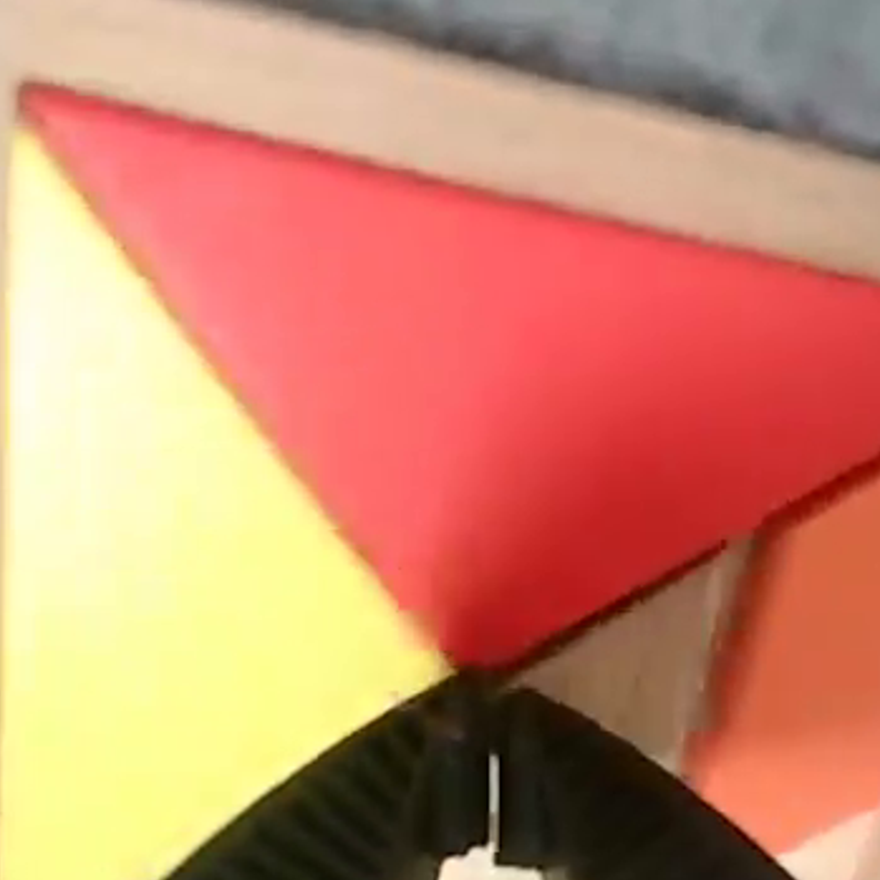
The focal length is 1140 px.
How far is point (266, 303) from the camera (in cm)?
11.6
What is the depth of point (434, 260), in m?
0.114
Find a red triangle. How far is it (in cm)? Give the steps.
Position in the image: (535, 402)
Edge pixels: (448, 651), (552, 209)
Size in the image = √((552 − 448)² + (651 − 209)²) = 454 px
Real size ≈ 5.1 cm
Depth = focal length × real size ÷ size in the image = 1140 × 5.1 ÷ 454 = 12.8 cm
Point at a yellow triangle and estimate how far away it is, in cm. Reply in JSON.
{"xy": [197, 636], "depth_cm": 13.5}
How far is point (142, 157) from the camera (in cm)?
11.1
